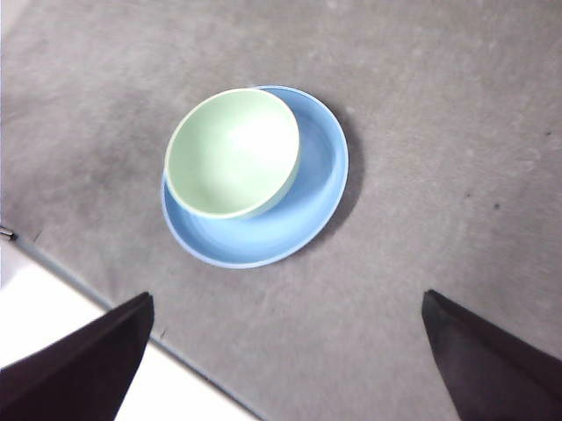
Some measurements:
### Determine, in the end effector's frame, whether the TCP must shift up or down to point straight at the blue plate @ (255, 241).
down

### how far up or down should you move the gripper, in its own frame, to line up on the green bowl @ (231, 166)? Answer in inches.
1.5 down

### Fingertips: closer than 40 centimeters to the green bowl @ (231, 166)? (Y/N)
Y

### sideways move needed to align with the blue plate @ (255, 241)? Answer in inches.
1.3 left

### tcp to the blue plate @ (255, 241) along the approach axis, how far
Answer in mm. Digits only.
247

